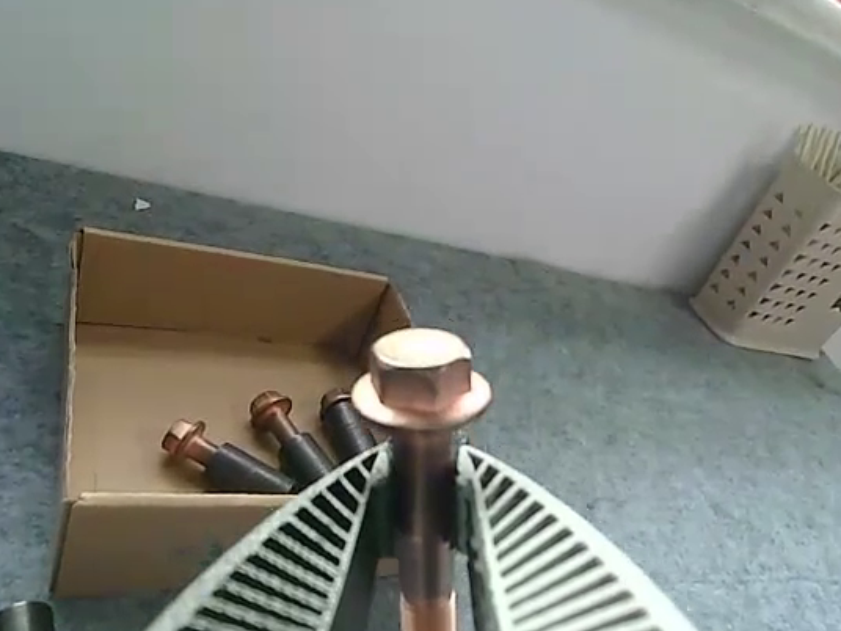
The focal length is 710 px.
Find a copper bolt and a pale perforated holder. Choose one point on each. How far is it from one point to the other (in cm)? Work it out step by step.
Copper bolt: pixel (185, 441), depth ~ 28.5 cm
Pale perforated holder: pixel (810, 256), depth ~ 59.0 cm
Gap in the image plane ~ 42.3 cm
Depth gap = 59.0 - 28.5 = 30.5 cm
Distance = sqrt(gap in the image plane**2 + depth gap**2) = sqrt(42.3**2 + 30.5**2) = 52.1 cm
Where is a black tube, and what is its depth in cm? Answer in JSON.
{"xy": [21, 630], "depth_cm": 21.0}
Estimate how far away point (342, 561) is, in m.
0.101
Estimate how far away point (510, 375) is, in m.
0.460
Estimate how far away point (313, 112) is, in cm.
45.7
